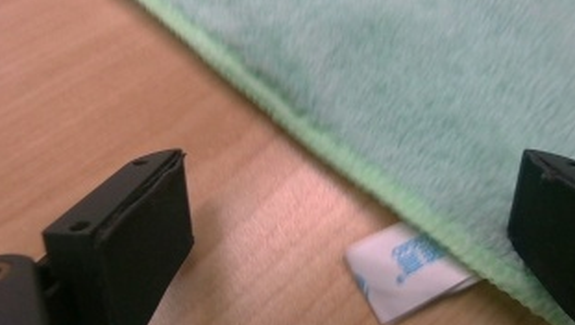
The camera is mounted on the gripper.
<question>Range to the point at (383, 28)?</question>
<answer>Approximately 13.1 cm.</answer>
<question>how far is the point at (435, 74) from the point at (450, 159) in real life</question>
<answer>Approximately 2.9 cm.</answer>
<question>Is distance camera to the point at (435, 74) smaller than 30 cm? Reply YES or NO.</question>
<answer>YES.</answer>
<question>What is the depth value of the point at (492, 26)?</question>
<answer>Approximately 12.8 cm.</answer>
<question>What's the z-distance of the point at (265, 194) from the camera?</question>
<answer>Approximately 11.0 cm.</answer>
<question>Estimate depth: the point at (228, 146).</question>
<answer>Approximately 11.7 cm.</answer>
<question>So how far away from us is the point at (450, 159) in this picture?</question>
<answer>Approximately 11.0 cm.</answer>
